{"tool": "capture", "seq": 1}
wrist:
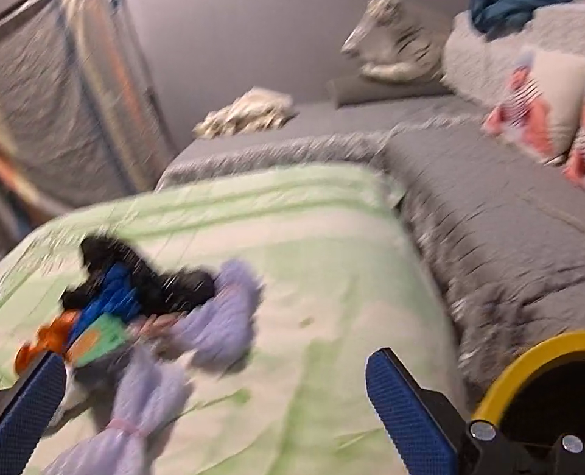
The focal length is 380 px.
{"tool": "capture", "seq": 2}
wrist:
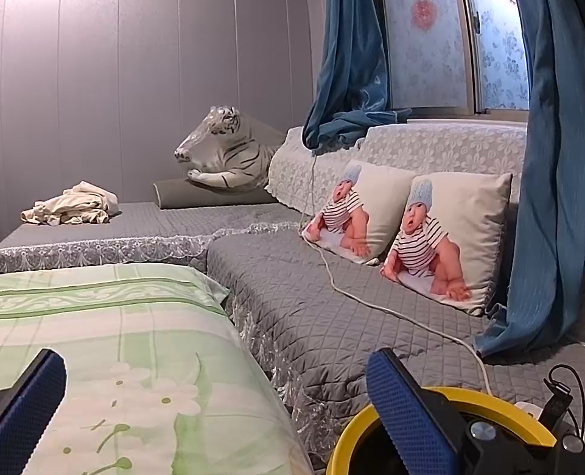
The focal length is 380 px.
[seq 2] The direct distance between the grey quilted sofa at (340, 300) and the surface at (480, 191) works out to 486 mm.
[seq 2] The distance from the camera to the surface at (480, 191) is 924 mm.
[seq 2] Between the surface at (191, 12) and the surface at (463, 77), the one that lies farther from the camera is the surface at (191, 12).
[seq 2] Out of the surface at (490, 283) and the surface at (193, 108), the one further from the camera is the surface at (193, 108).
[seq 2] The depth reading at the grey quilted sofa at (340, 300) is 906 mm.
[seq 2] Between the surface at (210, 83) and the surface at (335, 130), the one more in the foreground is the surface at (335, 130).
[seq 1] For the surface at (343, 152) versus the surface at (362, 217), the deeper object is the surface at (343, 152).
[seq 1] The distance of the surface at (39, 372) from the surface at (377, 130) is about 1470 mm.
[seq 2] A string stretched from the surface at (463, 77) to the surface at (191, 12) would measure 1721 mm.
